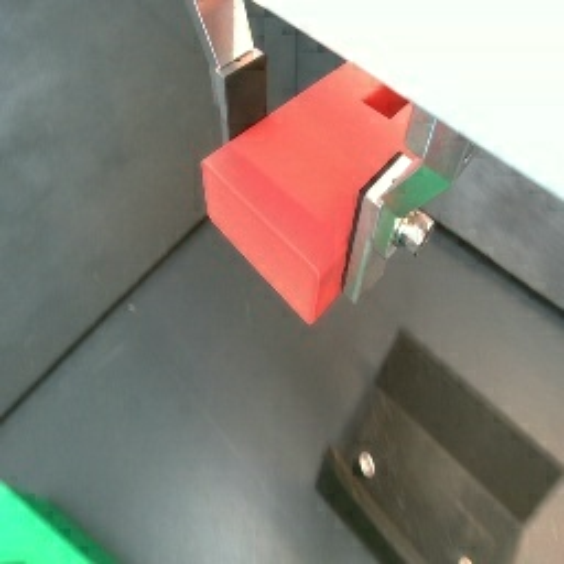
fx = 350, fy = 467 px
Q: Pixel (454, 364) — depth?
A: 0.288m.
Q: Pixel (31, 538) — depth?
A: 0.197m.
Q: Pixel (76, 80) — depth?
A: 0.288m.
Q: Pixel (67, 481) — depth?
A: 0.256m.
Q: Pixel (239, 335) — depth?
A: 0.305m.
